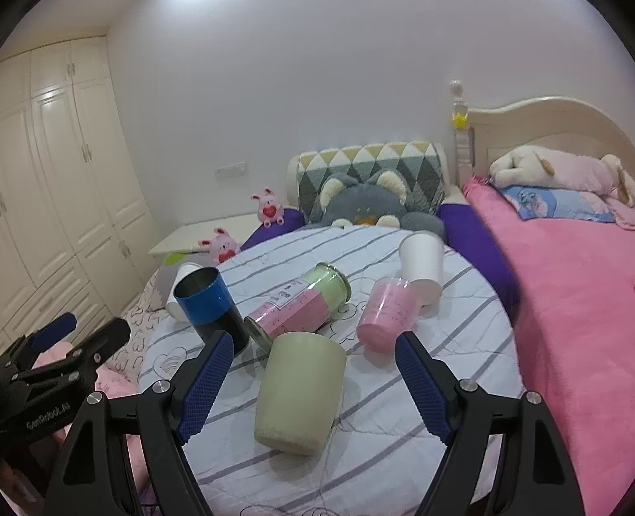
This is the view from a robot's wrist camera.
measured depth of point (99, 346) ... 0.102m
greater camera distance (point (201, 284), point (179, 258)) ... point (179, 258)
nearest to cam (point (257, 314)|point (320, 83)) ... point (257, 314)
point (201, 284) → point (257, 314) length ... 0.086m
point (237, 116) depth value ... 1.246m
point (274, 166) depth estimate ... 1.375m
